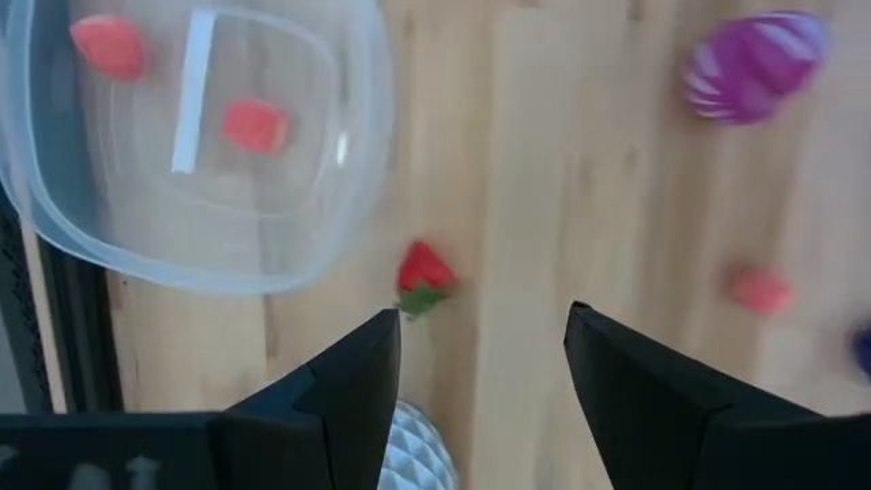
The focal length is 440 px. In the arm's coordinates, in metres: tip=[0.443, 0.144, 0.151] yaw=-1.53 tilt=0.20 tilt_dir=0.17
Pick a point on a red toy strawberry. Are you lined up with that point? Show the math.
Red toy strawberry: at (425, 278)
Where the gripper would land: (465, 244)
Error right in the image: about -0.022 m
Error up in the image: about -0.015 m
Image right, in the arm's axes = (cos(yaw), sin(yaw)) = (cos(-1.53), sin(-1.53)) = (0.041, -0.999)
Image up, in the arm's axes = (-sin(yaw), cos(yaw)) = (0.999, 0.041)
Move = error right * image right + error up * image up = -0.022 * (0.041, -0.999) + (-0.015) * (0.999, 0.041) = (-0.016, 0.021) m
New position = tip + move = (0.443, 0.144) + (-0.016, 0.021) = (0.427, 0.165) m
Length of the move = sqrt((-0.016)^2 + 0.021^2) = 0.026 m
Lined up (within 0.02 m)? 0.026 >= 0.02, so no
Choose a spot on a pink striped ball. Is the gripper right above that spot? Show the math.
Pink striped ball: at (757, 60)
Where the gripper would land: (465, 244)
Error right in the image: about 0.128 m
Error up in the image: about 0.089 m
Image right, in the arm's axes = (cos(yaw), sin(yaw)) = (cos(-1.53), sin(-1.53)) = (0.041, -0.999)
Image up, in the arm's axes = (-sin(yaw), cos(yaw)) = (0.999, 0.041)
Move = error right * image right + error up * image up = 0.128 * (0.041, -0.999) + 0.089 * (0.999, 0.041) = (0.094, -0.124) m
New position = tip + move = (0.443, 0.144) + (0.094, -0.124) = (0.537, 0.020) m
Length of the move = sqrt(0.094^2 + (-0.124)^2) = 0.156 m
Lined up (within 0.02 m)? 0.156 >= 0.02, so no
